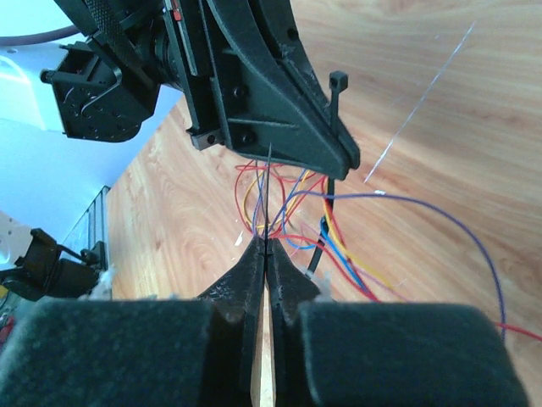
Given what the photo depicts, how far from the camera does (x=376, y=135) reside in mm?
297

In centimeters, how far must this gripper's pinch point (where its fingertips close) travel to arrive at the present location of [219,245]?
23.5

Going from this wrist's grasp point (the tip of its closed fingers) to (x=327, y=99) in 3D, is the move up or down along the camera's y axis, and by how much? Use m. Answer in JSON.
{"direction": "up", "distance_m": 0.074}

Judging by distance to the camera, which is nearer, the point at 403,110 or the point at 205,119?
the point at 205,119

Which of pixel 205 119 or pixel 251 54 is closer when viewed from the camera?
pixel 251 54

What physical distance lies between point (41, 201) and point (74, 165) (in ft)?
0.39

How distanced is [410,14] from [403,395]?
402 mm

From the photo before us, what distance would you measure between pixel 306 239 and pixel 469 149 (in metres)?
0.14

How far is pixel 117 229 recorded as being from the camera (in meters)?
0.61

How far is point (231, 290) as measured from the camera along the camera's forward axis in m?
0.09

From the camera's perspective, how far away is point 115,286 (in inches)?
19.99

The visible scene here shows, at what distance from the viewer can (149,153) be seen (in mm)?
691

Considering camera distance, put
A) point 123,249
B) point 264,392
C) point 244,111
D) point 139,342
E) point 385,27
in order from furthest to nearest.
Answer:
point 123,249
point 385,27
point 244,111
point 264,392
point 139,342

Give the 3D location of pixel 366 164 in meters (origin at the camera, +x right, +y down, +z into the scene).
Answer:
(0.086, -0.033, 0.289)

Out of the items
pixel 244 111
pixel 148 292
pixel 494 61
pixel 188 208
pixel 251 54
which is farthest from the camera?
pixel 188 208

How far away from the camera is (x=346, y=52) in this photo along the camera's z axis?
1.265 feet

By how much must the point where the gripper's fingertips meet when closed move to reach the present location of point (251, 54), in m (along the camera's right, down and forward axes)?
(-0.003, -0.095, 0.020)

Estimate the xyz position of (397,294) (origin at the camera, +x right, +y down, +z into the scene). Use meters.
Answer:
(0.086, 0.062, 0.220)

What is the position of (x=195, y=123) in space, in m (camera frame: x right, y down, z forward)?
(-0.047, -0.050, 0.212)

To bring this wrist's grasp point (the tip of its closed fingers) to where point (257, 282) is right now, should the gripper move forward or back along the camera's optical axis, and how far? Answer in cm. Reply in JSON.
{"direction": "back", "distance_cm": 5.7}

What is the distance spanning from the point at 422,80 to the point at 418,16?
93 mm

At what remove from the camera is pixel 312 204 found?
30.9 cm

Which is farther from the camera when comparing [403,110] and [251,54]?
[403,110]

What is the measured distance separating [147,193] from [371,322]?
1.975 ft

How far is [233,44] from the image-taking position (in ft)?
0.55

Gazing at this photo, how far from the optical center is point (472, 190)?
0.715 ft

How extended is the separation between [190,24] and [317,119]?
83mm
